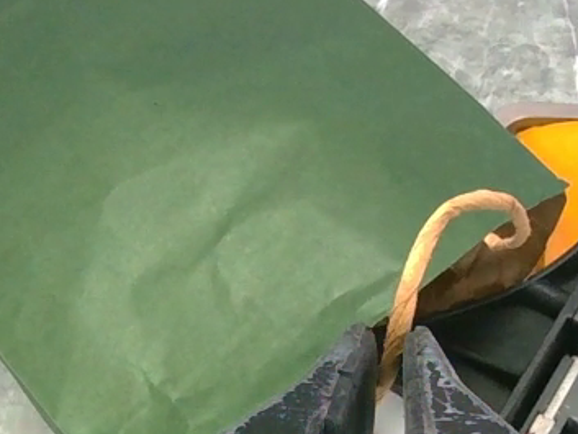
Along the camera's viewing axis, the surface at [546, 344] is 10 in out.
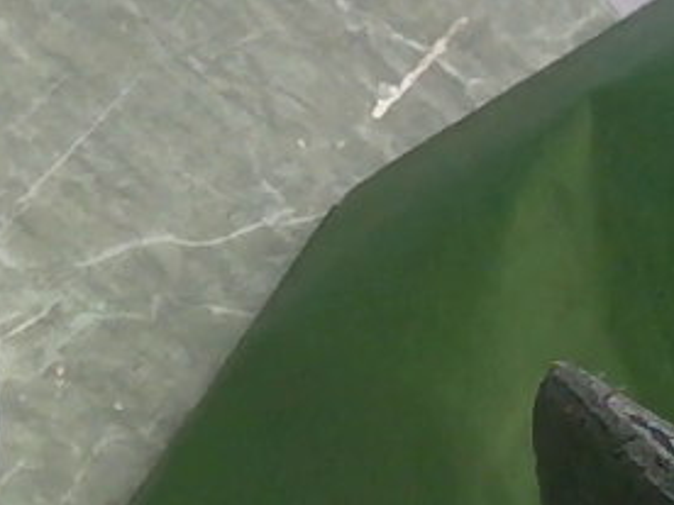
Along the camera's viewing axis, the surface at [438, 76] is 23 in out.
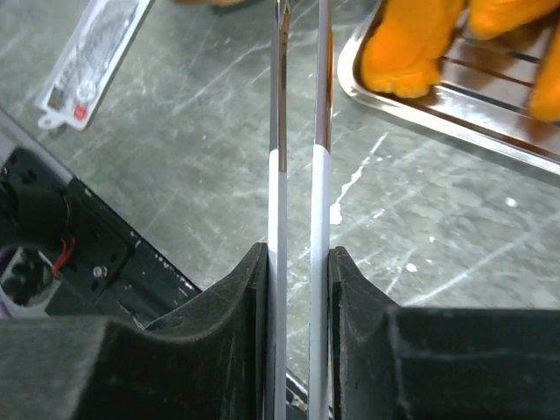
Along the camera's viewing axis, the surface at [455, 114] is 12 in out.
